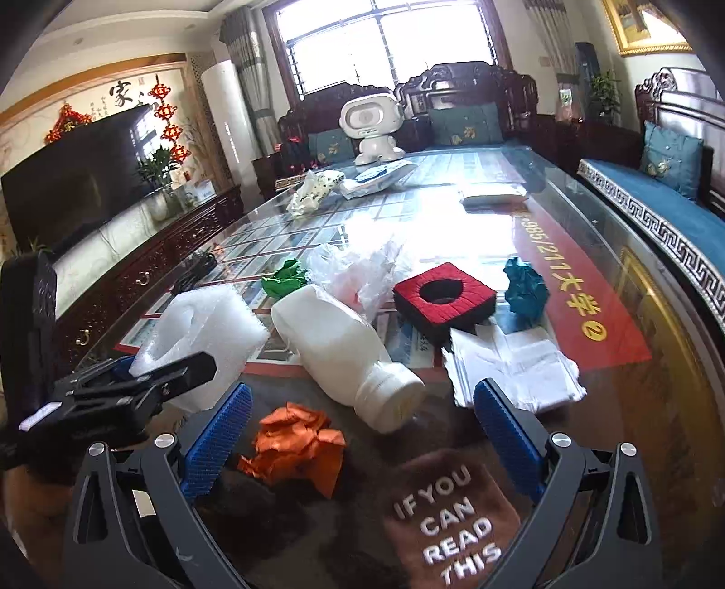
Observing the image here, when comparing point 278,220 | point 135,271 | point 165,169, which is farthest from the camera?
point 165,169

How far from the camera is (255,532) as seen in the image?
0.120 meters

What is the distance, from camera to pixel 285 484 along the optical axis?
148 mm

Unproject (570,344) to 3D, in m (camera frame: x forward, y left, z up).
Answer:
(0.173, -0.166, -0.031)

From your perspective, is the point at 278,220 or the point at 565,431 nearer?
the point at 565,431

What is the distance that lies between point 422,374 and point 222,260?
0.474m

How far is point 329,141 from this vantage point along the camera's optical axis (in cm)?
198.8

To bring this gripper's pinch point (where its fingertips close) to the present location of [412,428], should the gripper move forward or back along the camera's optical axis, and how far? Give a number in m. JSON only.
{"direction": "forward", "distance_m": 0.034}

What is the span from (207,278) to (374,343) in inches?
16.14

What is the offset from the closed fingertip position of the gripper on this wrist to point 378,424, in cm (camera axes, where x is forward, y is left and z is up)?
(1.3, -0.9, -2.9)

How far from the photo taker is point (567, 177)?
50.7cm

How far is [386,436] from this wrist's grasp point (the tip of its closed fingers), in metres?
0.060

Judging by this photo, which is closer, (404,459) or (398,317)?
(404,459)

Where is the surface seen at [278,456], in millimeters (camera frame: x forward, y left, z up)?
(125, 43, -79)

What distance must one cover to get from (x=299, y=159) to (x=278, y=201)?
4.387ft

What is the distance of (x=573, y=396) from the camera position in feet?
0.415

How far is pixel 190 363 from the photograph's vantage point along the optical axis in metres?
0.131

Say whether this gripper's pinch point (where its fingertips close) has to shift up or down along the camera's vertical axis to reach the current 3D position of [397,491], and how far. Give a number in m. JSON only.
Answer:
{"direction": "down", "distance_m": 0.060}

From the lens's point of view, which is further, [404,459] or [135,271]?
[135,271]

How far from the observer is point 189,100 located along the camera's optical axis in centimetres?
172.0

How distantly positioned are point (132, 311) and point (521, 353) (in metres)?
0.664

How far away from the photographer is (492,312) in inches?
8.42

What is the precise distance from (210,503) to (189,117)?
9.587 feet

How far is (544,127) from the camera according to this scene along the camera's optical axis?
1.073 metres

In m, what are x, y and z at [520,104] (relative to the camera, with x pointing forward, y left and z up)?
(1.381, -1.166, 1.456)

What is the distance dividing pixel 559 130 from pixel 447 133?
843 millimetres

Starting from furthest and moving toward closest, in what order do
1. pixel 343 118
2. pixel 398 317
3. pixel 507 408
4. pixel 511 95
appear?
pixel 511 95, pixel 343 118, pixel 398 317, pixel 507 408
